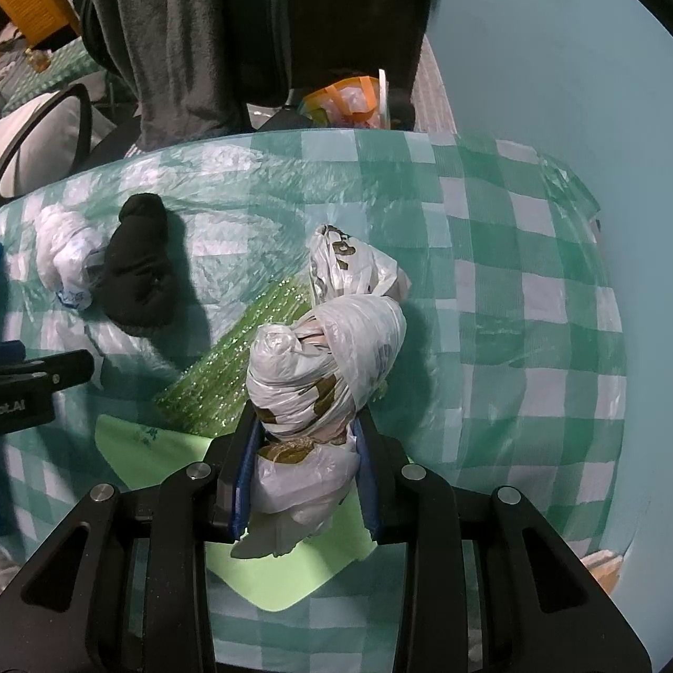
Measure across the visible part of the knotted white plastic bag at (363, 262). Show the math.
Actual size ≈ 3.6 cm
Edge pixels: (309, 265), (396, 261)
Apparent size = √((396 - 309)² + (265 - 261)²) = 87 px
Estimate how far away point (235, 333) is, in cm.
16.5
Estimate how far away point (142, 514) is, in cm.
6.5
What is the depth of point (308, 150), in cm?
18.9
